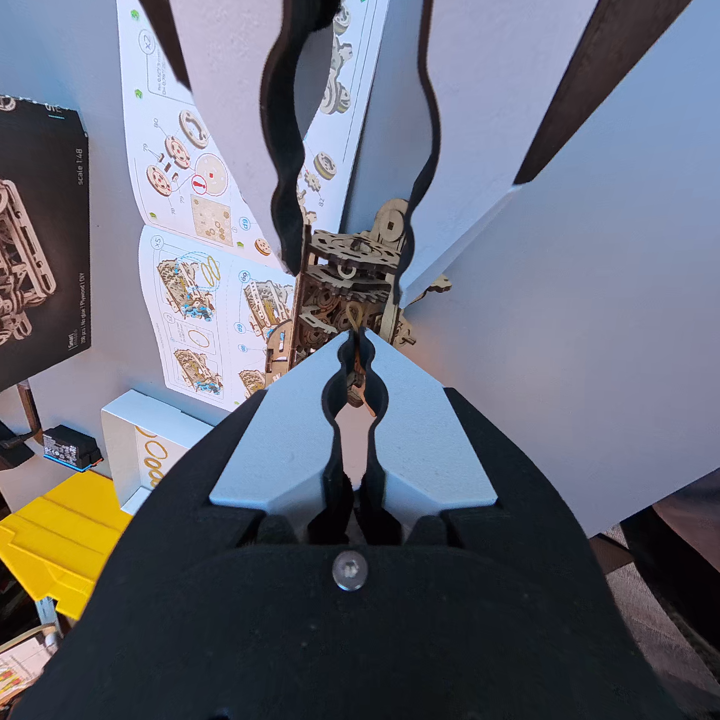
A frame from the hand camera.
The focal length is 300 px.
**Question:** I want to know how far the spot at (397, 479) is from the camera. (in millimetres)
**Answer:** about 68 mm

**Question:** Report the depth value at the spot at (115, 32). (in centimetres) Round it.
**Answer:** about 16 cm

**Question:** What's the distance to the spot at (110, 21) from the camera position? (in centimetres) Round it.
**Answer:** about 16 cm

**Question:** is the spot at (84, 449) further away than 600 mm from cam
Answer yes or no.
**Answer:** no

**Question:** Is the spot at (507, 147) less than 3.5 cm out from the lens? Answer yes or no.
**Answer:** no

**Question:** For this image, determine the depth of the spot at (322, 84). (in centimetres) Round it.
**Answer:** about 10 cm

